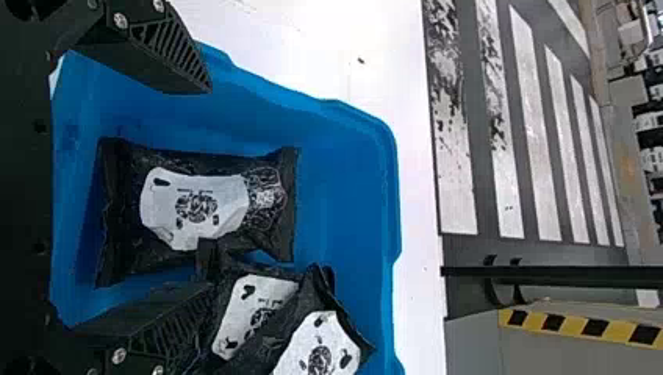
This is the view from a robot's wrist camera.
Q1. Report the longest visible dimension of the white label seen at column 261, row 294. [millimetres] Answer in JSON.
A1. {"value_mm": 53}

